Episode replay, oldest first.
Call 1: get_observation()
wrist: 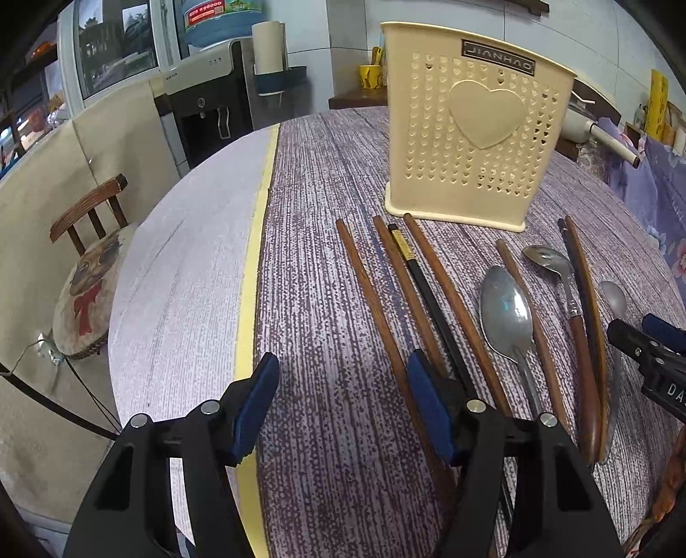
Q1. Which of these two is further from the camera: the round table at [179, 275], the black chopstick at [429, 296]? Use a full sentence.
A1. Given the round table at [179, 275] and the black chopstick at [429, 296], the farther one from the lens is the round table.

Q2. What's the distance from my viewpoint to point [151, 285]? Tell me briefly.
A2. Point [151, 285] sits 0.176 m from the camera.

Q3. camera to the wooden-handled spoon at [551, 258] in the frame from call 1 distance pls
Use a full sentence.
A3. The camera sees the wooden-handled spoon at [551, 258] in the frame from call 1 at a depth of 0.157 m.

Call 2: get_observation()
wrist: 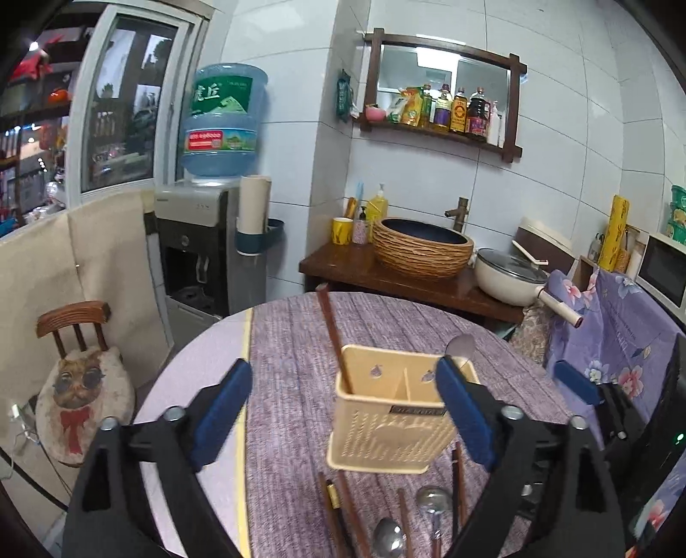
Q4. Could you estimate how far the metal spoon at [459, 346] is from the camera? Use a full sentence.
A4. From the lens, the metal spoon at [459, 346] is about 0.253 m away.

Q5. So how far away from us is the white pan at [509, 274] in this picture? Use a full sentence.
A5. As far as I can tell, the white pan at [509, 274] is 0.702 m from the camera.

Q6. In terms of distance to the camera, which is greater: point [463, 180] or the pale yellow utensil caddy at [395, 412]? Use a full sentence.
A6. Of point [463, 180] and the pale yellow utensil caddy at [395, 412], the more distant from the viewpoint is point [463, 180].

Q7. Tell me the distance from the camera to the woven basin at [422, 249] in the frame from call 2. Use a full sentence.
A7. Measured from the camera, the woven basin at [422, 249] in the frame from call 2 is 0.785 m away.

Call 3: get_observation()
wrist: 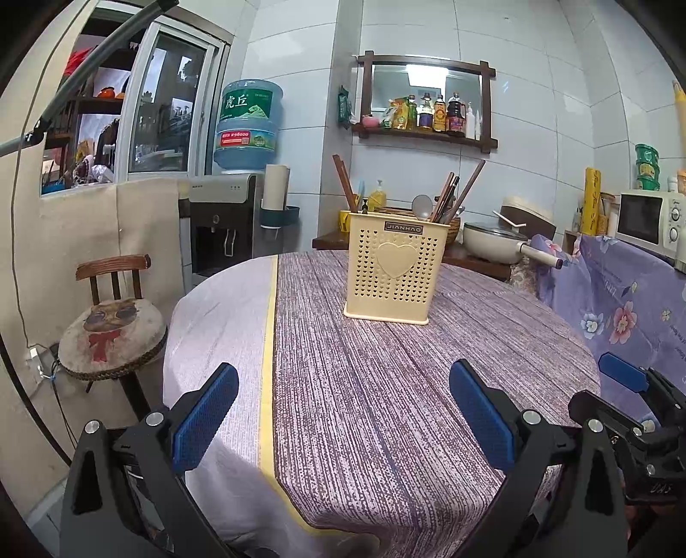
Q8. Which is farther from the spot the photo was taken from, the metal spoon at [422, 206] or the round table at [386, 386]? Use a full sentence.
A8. In terms of distance to the camera, between the metal spoon at [422, 206] and the round table at [386, 386] the larger belongs to the metal spoon.

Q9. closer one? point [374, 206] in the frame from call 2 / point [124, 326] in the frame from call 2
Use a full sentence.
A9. Of point [374, 206] in the frame from call 2 and point [124, 326] in the frame from call 2, nearest the camera position is point [124, 326] in the frame from call 2.

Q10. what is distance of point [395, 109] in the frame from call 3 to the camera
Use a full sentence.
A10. Measured from the camera, point [395, 109] in the frame from call 3 is 1.108 m away.

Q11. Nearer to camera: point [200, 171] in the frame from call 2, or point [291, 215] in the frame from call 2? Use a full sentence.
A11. Weighing point [200, 171] in the frame from call 2 against point [291, 215] in the frame from call 2 for camera distance, the nearer is point [200, 171] in the frame from call 2.

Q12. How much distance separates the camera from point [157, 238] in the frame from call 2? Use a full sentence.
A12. Point [157, 238] in the frame from call 2 lies at roughly 0.773 m from the camera.

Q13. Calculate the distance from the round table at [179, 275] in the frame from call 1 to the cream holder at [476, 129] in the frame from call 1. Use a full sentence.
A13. Measured in 3D, the distance from the round table at [179, 275] in the frame from call 1 to the cream holder at [476, 129] in the frame from call 1 is 0.246 m.

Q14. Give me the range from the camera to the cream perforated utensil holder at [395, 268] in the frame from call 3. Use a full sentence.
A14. The z-distance from the camera to the cream perforated utensil holder at [395, 268] in the frame from call 3 is 0.364 m.

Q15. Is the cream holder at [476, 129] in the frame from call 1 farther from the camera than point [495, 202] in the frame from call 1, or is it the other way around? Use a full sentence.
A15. Between the cream holder at [476, 129] in the frame from call 1 and point [495, 202] in the frame from call 1, the one lying at greater depth is point [495, 202] in the frame from call 1.

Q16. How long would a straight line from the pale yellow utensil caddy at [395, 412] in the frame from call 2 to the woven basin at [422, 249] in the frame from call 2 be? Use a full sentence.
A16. Taking depth into account, the pale yellow utensil caddy at [395, 412] in the frame from call 2 and the woven basin at [422, 249] in the frame from call 2 are 0.650 m apart.

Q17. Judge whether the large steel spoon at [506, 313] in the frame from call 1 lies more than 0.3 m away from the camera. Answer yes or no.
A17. no

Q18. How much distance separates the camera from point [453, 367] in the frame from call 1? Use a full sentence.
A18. From where the picture was taken, point [453, 367] in the frame from call 1 is about 0.125 m away.

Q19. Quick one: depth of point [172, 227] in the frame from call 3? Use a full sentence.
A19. The distance between the lens and point [172, 227] in the frame from call 3 is 0.875 m.

